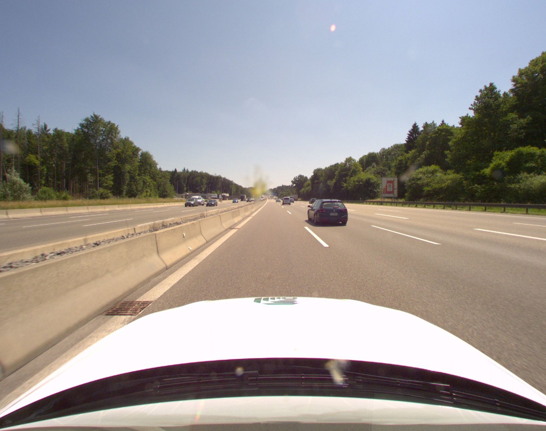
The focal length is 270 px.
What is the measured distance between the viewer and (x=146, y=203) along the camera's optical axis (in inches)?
2299

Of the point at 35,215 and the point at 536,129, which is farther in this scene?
the point at 536,129

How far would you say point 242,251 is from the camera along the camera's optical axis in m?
7.87

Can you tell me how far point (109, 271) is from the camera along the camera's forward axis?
4.19m

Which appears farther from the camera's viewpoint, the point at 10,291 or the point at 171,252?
the point at 171,252

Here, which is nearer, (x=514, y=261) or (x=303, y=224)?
(x=514, y=261)

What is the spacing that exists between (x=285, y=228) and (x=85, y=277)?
34.5ft

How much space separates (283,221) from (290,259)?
10954 millimetres

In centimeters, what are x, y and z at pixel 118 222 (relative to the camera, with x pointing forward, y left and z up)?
(1984, 1148, -44)

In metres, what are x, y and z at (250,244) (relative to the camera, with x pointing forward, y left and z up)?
(9.12, 0.78, -0.95)

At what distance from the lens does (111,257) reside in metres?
4.24

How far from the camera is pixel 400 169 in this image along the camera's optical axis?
237 feet

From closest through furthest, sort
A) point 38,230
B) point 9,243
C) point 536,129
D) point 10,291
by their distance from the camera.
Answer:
point 10,291
point 9,243
point 38,230
point 536,129

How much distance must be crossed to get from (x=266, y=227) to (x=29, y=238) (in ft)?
35.0

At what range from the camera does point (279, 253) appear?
7549 mm

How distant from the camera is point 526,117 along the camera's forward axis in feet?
111

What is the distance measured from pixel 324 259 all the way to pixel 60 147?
95492 mm

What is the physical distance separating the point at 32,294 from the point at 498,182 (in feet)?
127

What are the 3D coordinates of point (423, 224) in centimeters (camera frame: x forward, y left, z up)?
(1428, -801, -45)

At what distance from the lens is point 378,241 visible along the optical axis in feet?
30.5

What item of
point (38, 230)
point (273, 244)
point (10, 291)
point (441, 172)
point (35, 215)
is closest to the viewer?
point (10, 291)

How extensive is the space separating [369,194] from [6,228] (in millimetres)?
70083

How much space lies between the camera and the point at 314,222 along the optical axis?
16.3m
